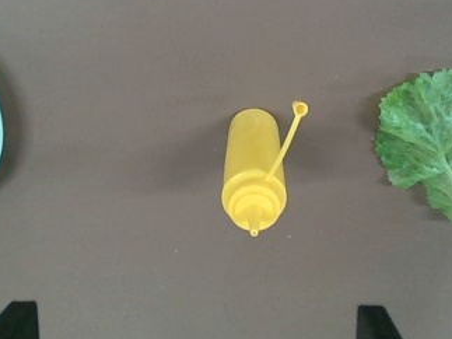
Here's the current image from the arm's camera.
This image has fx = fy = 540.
In the tool frame, the up-or-down offset from the tool line to the lettuce leaf is 2.0 cm up.
To bring the tool in line with the yellow squeeze bottle, nudge it right.
Depth-wise, along the approach, the lettuce leaf lies in front of the fingers by 33.5 cm.
The approach depth from the fingertips to the yellow squeeze bottle is about 21.6 cm.
Laterally, the lettuce leaf lies away from the gripper tips by 19.8 cm right.
